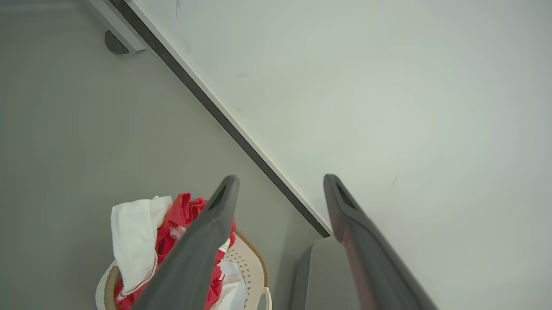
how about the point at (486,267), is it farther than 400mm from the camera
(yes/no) Yes
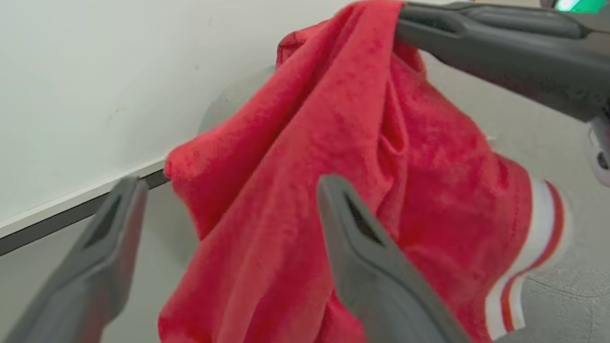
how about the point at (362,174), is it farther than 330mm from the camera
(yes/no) No
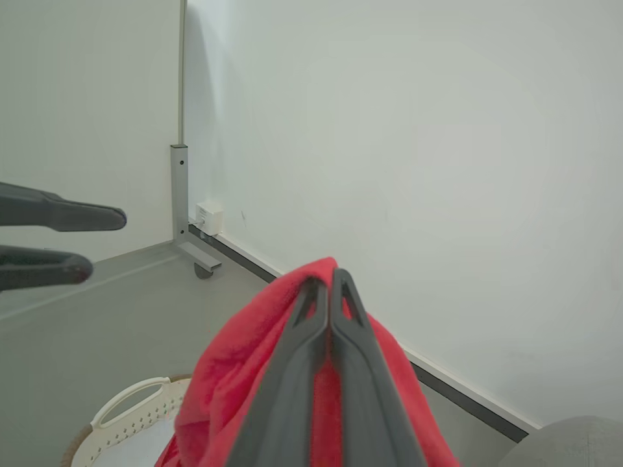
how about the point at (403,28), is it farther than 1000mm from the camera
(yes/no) No
